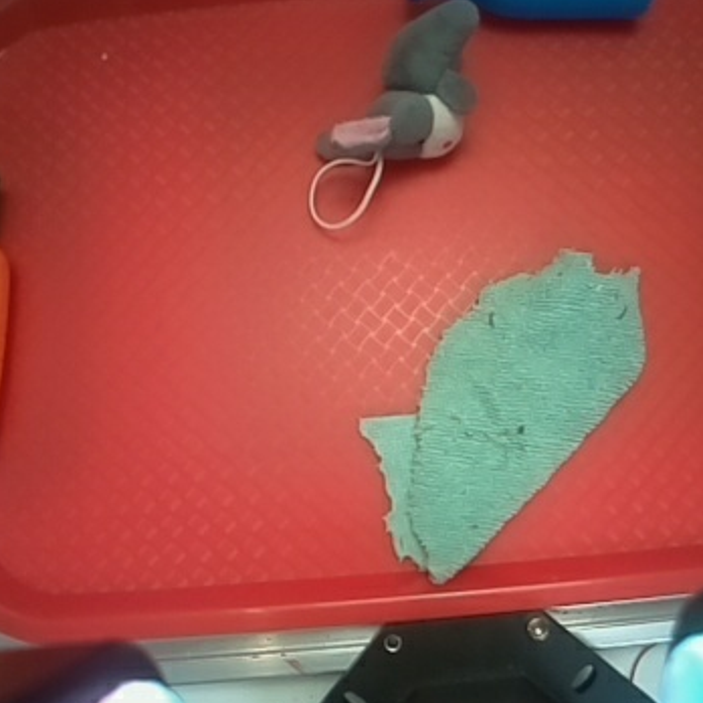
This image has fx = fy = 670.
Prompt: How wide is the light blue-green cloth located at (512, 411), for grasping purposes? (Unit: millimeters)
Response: 73 mm.

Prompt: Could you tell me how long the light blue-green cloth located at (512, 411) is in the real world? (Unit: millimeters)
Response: 148 mm.

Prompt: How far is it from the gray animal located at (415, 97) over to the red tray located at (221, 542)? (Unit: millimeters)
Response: 201 mm.

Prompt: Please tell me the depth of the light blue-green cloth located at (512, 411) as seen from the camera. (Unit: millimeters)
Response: 282 mm.

